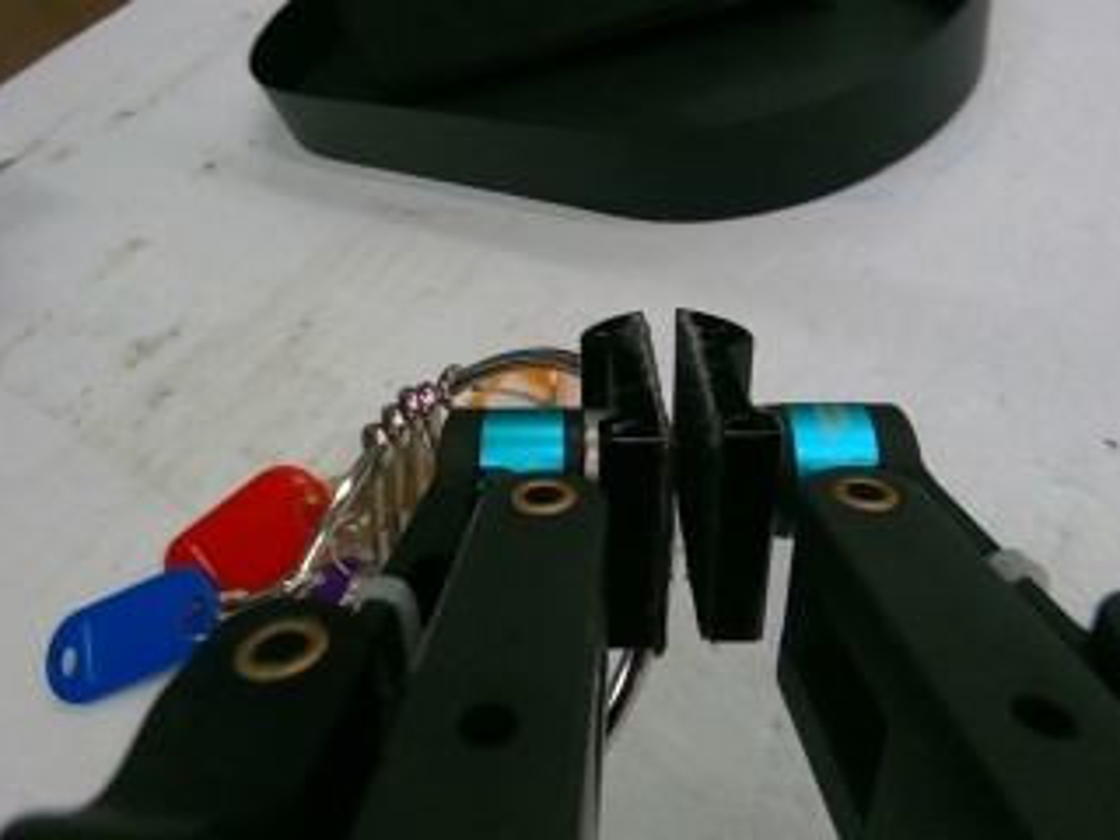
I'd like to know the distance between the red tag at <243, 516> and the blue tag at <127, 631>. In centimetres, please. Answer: 3.5cm
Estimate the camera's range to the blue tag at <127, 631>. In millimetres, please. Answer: 171mm
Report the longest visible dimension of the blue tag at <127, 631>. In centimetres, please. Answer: 4.5cm
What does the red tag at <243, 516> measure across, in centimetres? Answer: 3.2cm
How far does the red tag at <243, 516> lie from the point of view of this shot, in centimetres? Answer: 17.9cm
